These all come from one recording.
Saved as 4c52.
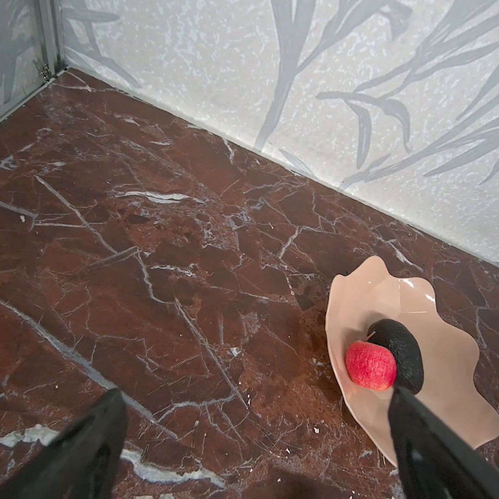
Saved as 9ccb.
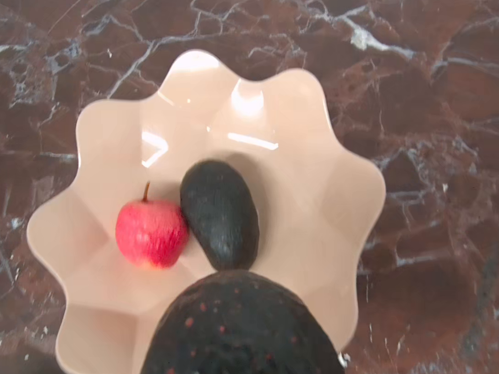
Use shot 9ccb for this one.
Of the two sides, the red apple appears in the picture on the left.
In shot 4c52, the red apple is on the right.
